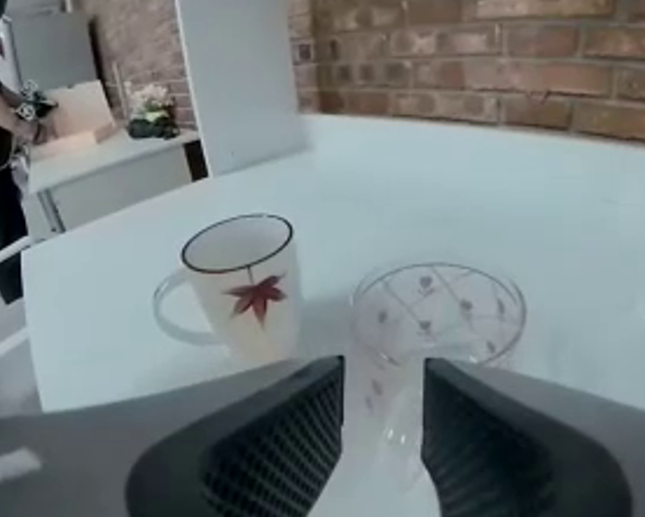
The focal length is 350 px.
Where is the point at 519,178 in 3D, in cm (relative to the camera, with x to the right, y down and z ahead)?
(29.4, -11.2, 46.9)

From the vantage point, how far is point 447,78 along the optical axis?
1.805 ft

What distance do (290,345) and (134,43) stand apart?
1.957m

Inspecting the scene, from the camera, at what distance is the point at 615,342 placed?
0.223 meters

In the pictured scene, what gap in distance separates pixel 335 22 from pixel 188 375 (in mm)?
715

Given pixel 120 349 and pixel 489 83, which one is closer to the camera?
pixel 120 349

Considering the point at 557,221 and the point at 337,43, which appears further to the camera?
the point at 337,43

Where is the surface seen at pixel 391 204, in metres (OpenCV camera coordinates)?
(0.096, -0.075, 0.490)

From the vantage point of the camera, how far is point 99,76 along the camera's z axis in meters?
2.253

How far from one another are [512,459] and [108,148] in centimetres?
156.5

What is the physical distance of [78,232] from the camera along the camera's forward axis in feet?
1.820

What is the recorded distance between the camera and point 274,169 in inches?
27.51

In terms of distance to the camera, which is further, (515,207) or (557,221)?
(515,207)

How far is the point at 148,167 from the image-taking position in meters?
1.164

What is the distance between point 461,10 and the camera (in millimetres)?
466

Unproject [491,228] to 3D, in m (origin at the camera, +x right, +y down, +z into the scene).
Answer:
(0.202, -0.032, 0.395)

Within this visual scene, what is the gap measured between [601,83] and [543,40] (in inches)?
4.38

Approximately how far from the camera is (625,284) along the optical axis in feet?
0.874

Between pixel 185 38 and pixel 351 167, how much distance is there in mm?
387

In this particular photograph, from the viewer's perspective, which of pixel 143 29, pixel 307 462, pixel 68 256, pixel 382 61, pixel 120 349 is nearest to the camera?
pixel 307 462

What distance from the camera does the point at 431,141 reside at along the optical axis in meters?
0.553

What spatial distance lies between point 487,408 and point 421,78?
2.116 ft

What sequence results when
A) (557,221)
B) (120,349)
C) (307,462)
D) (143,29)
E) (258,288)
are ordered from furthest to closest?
(143,29) > (557,221) > (120,349) > (258,288) > (307,462)
